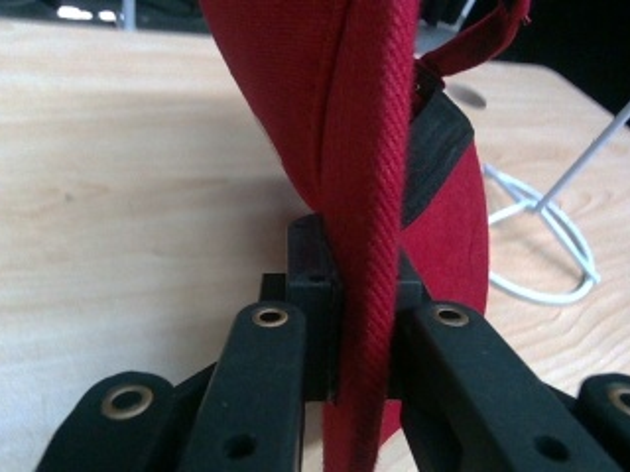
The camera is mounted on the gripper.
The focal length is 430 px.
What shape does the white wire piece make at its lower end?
A rounded loop
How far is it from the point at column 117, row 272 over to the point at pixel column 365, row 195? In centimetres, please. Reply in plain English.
~16.5cm
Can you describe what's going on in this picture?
A black gripper is holding a red fabric item, which looks like a cap with a strap, by its edge. Behind it is a light wood-grain tabletop, with a white wire piece on the right. The background at the top is mostly dark.
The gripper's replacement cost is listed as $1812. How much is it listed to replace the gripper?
Replacing the gripper is listed at $1812.
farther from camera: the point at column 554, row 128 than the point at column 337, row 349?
Yes.
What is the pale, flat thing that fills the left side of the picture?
It is a light wood-grain tabletop.
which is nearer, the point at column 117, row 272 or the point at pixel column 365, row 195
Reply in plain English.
The point at pixel column 365, row 195.
